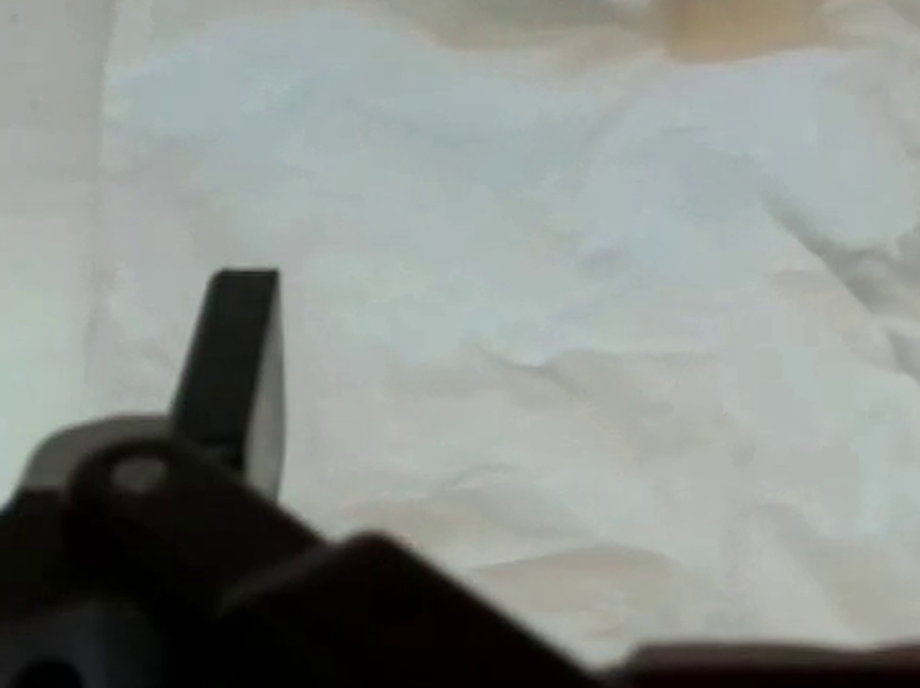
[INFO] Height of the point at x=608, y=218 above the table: 0.0 cm
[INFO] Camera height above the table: 24.1 cm
